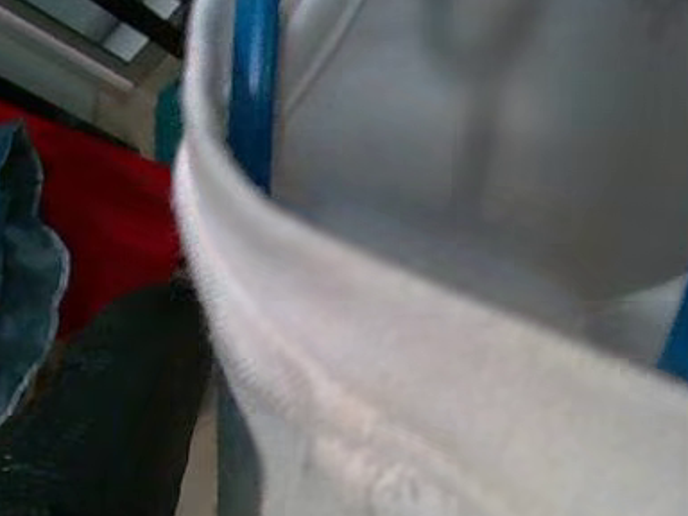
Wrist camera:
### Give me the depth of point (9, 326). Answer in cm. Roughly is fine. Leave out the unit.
92

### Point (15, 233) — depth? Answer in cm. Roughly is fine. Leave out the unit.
90

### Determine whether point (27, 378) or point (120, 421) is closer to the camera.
point (120, 421)

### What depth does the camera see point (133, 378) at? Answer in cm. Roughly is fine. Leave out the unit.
7

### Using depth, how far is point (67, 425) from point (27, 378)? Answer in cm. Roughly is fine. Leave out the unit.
98

